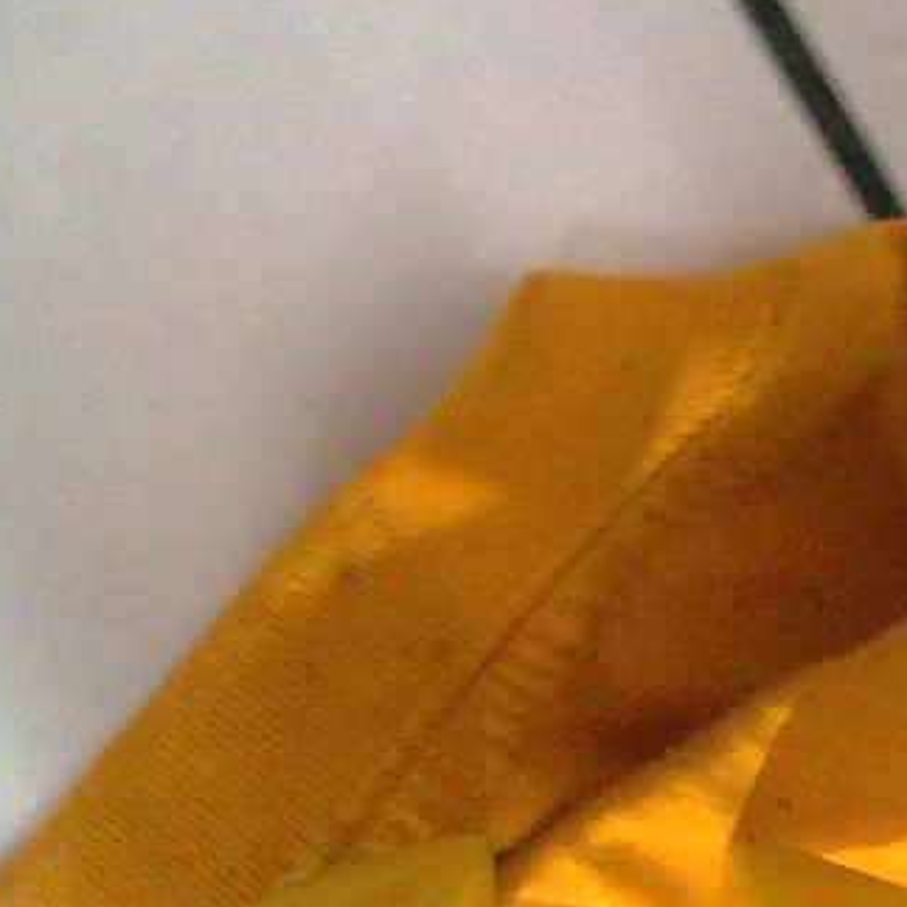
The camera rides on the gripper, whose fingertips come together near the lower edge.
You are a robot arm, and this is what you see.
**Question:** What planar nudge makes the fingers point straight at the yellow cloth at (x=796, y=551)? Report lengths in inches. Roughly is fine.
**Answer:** The in-plane displacement between the gripper axis and the yellow cloth amounts to 1 inch to the right and 1 inch up.

